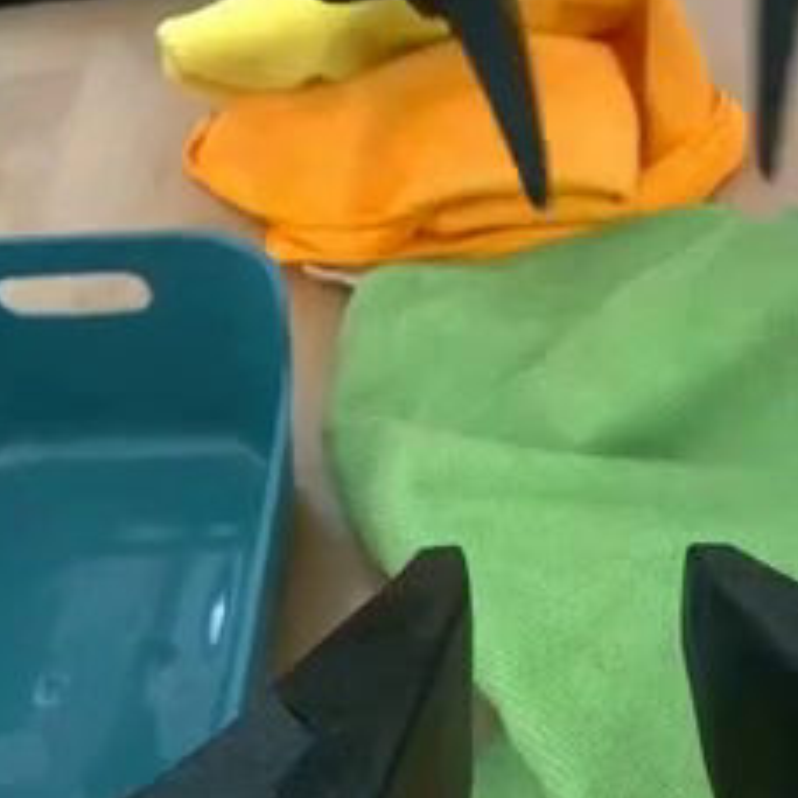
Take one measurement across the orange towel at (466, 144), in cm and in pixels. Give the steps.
True size ≈ 8.3 cm
Endpoints: (431, 48), (507, 251)
Apparent size = √((507 - 431)² + (251 - 48)²) = 217 px
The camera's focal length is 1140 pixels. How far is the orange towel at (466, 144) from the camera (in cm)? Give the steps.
Depth = focal length · true size / apparent size = 1140 · 8.3 / 217 = 43.6 cm
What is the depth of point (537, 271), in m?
0.418
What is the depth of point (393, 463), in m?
0.307
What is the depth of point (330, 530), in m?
0.358
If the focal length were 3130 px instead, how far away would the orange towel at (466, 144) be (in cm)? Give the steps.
Depth = focal length · true size / apparent size = 3130 · 8.3 / 217 = 119.7 cm
